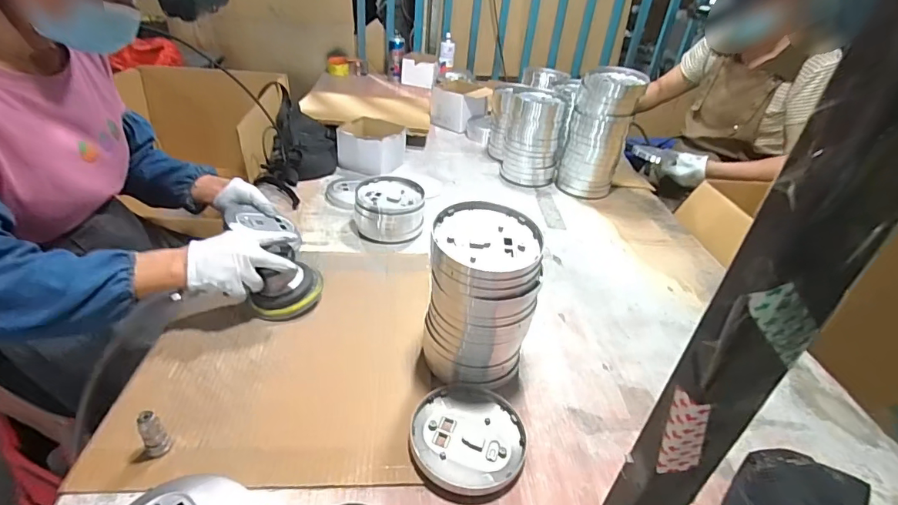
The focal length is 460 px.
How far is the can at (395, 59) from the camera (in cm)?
178.0
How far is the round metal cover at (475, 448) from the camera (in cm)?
55.9
